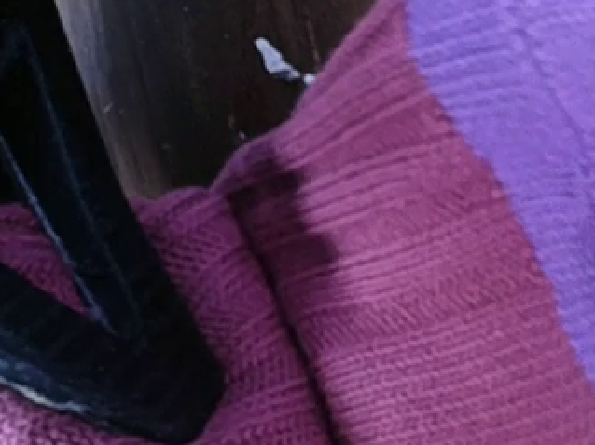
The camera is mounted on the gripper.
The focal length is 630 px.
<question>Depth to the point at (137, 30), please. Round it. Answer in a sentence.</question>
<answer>The camera sees the point at (137, 30) at a depth of 5 in.</answer>
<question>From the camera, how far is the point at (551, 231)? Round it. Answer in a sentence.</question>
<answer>Measured from the camera, the point at (551, 231) is 3 in away.</answer>
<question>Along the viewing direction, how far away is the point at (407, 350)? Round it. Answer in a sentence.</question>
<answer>As far as I can tell, the point at (407, 350) is 3 in from the camera.</answer>
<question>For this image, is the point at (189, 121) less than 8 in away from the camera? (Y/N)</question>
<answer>Y</answer>
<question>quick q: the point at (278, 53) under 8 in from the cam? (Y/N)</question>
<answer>Y</answer>
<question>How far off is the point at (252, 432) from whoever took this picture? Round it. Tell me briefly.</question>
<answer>The depth of the point at (252, 432) is 3 in.</answer>
